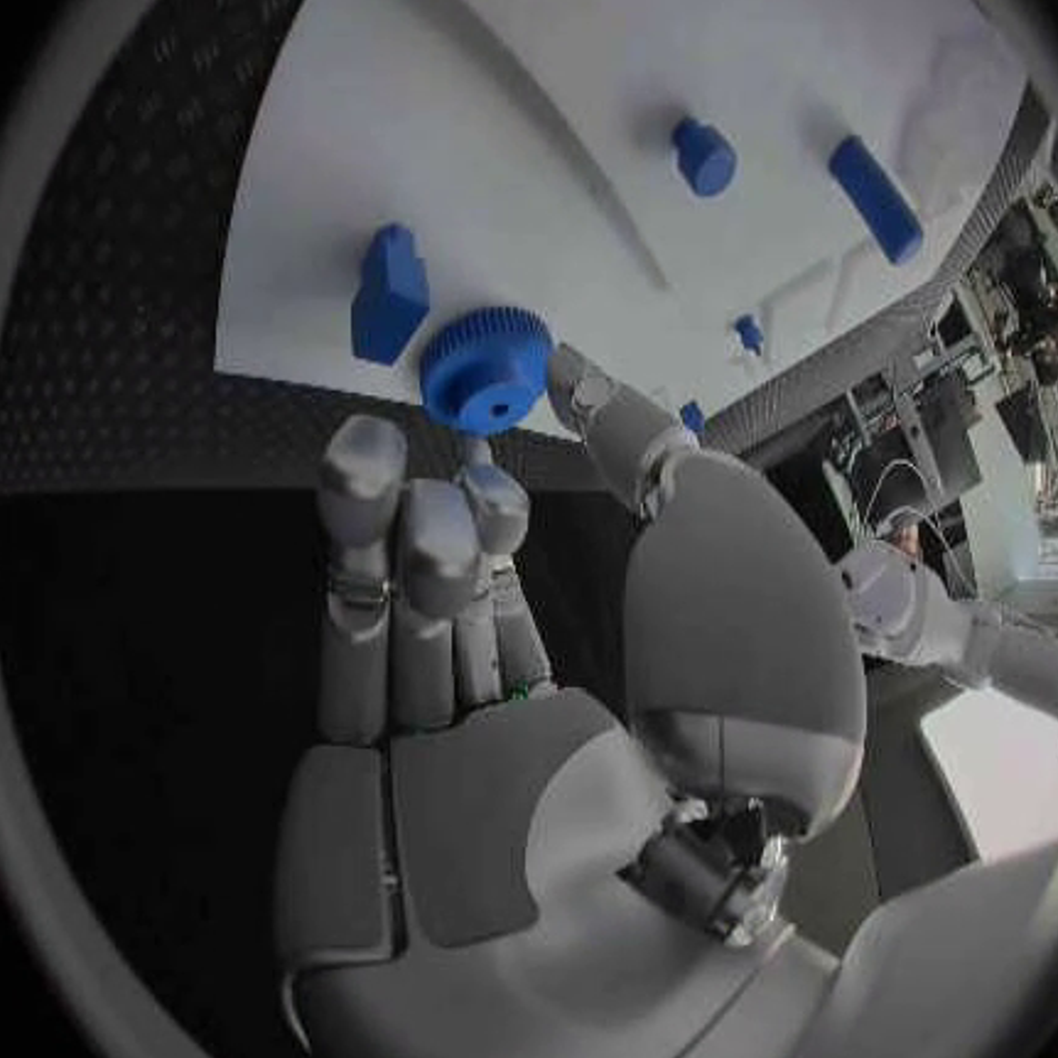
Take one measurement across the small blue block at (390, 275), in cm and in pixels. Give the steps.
True size ≈ 3.1 cm
Opposite edges: (390, 224), (390, 364)
Apparent size = 364 - 224 = 140 px
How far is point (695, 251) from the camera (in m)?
0.109
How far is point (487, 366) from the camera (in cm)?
11.8
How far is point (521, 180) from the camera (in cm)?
7.4
